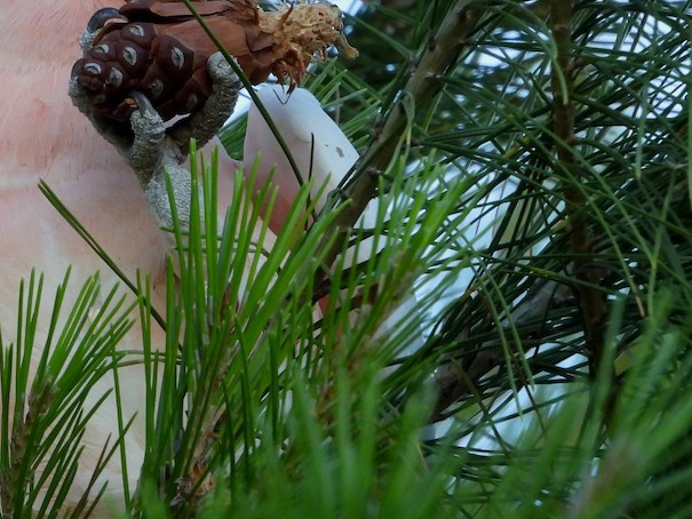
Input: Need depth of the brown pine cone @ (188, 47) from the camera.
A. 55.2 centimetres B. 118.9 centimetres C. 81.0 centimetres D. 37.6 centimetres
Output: C
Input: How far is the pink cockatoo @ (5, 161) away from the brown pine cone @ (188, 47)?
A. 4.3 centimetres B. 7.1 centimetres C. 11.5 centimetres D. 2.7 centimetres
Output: C
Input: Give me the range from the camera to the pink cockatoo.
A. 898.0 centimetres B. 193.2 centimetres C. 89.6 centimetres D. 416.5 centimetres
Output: C
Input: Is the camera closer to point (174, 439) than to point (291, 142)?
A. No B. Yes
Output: B
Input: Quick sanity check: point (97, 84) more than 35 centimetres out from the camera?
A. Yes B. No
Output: A
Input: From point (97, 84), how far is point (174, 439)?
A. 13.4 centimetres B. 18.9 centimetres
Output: A
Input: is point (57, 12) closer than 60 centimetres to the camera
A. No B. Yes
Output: A
